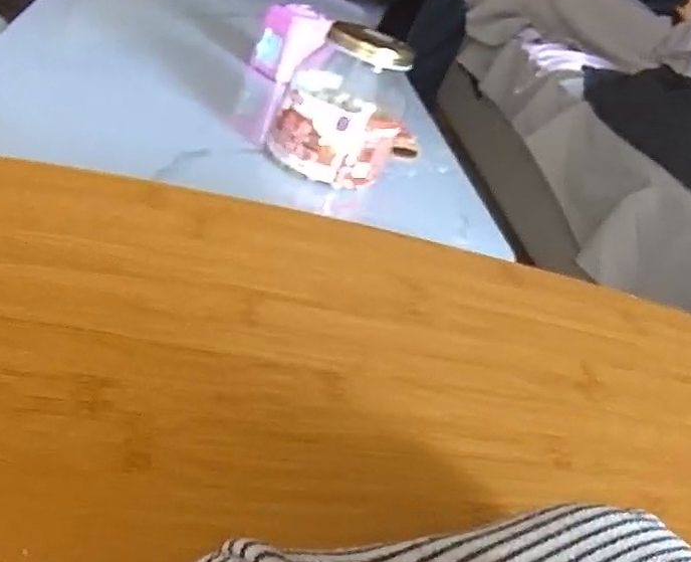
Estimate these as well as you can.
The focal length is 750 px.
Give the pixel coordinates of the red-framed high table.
I can't answer that: there isn't a red-framed high table in the photo.
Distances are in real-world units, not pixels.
How far does the spot at pixel (48, 474) sit from the spot at pixel (221, 83)? Answer in a sentence.
As the crow flies, the spot at pixel (221, 83) to the spot at pixel (48, 474) is 73.9 centimetres.
What's the distance to the spot at pixel (197, 445) from the camera position? Answer in a sentence.
Measured from the camera, the spot at pixel (197, 445) is 23.5 centimetres away.
Can you see a white marble table? Reply YES or NO.
YES
